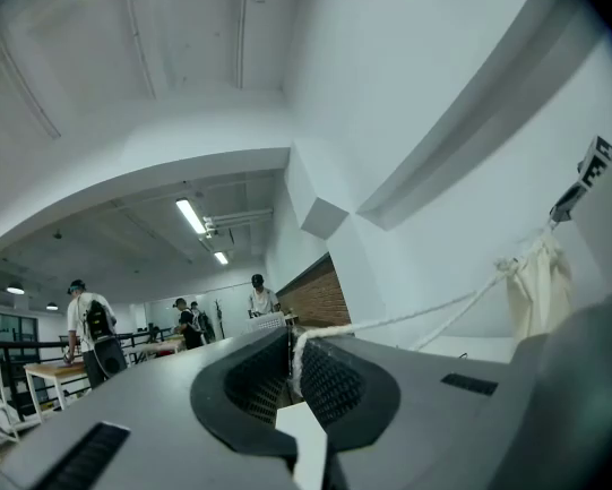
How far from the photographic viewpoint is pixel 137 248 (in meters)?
3.44

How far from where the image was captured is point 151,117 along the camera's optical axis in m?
0.94

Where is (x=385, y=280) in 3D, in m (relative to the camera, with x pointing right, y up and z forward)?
(0.407, -0.179, 0.841)

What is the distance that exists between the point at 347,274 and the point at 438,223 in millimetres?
604

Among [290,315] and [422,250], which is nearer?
[422,250]

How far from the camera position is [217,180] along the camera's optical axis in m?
2.43

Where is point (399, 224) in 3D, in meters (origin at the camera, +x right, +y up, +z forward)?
(0.499, 0.106, 0.859)

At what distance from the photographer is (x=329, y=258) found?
1.76 m

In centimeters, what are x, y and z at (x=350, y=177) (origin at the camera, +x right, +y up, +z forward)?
(25.2, 37.8, 91.6)

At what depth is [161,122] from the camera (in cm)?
94.5

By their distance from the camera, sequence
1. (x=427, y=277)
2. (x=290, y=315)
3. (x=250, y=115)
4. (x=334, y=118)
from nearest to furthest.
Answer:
1. (x=427, y=277)
2. (x=334, y=118)
3. (x=250, y=115)
4. (x=290, y=315)

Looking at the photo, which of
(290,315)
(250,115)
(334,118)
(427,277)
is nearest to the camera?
(427,277)

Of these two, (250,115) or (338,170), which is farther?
(250,115)

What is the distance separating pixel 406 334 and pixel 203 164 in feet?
5.38

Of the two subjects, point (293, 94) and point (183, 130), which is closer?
point (183, 130)

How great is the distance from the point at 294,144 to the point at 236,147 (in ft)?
1.34

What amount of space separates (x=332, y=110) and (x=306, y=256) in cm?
148.1

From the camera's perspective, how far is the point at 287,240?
2634 mm

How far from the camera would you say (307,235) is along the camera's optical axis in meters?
1.85

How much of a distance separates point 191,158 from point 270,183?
6.655 feet

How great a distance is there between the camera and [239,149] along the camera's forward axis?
40.89 inches

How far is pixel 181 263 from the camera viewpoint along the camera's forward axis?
463.3cm

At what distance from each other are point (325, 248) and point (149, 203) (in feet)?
10.78
